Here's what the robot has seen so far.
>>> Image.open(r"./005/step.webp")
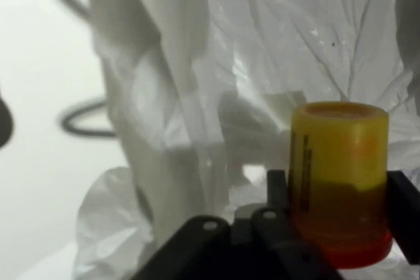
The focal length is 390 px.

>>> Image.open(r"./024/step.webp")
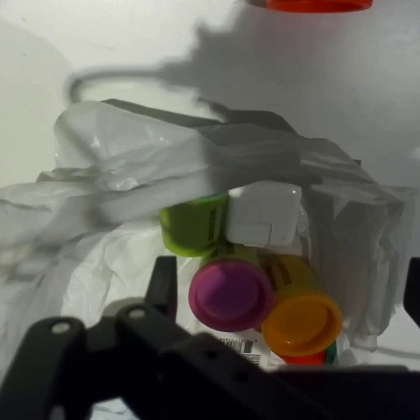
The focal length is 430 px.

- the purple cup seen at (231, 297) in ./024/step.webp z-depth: 25.9 centimeters
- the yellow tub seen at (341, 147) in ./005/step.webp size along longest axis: 6.2 centimeters
